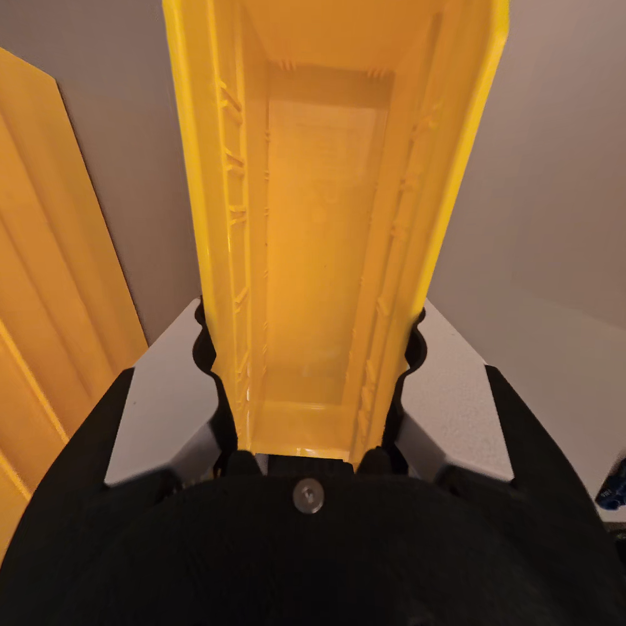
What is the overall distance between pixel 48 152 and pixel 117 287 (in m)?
0.10

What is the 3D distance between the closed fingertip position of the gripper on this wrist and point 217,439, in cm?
9.8

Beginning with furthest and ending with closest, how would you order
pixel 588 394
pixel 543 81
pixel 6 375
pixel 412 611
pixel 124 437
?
pixel 588 394 > pixel 543 81 > pixel 6 375 > pixel 124 437 > pixel 412 611

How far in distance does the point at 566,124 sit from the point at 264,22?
19.4cm

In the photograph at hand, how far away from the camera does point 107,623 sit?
1.46 inches

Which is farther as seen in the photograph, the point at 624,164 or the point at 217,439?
the point at 624,164

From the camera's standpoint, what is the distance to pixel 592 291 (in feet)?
0.70

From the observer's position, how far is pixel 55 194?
16.9 cm

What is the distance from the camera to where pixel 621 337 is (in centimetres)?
22.8

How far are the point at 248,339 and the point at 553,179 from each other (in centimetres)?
23.8

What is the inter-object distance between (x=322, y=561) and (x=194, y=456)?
1.50 inches

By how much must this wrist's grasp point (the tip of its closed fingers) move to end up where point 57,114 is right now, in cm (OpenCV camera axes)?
(-16.3, -11.4, 1.6)

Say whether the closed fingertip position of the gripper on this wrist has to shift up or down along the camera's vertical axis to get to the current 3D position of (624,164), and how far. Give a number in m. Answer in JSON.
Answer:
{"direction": "up", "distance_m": 0.087}

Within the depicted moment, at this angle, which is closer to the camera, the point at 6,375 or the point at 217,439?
the point at 217,439

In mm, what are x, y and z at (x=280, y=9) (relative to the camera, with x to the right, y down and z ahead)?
(-15, -138, 120)

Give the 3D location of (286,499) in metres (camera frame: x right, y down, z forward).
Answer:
(-0.005, 0.035, 0.050)

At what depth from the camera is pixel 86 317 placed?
0.18 meters

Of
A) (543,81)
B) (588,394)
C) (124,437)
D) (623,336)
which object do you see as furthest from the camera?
(588,394)

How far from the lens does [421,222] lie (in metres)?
0.11

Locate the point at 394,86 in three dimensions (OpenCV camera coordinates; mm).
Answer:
(48, -133, 154)

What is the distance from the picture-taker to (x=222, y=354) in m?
0.14

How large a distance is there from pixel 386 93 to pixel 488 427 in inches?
7.40

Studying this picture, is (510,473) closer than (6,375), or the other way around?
(510,473)

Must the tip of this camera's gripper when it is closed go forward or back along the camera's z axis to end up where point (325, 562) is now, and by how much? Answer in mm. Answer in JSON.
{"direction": "back", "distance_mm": 111}

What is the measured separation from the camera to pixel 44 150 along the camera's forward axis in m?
0.16

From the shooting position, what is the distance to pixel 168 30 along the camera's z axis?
83 mm

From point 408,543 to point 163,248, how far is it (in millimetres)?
235
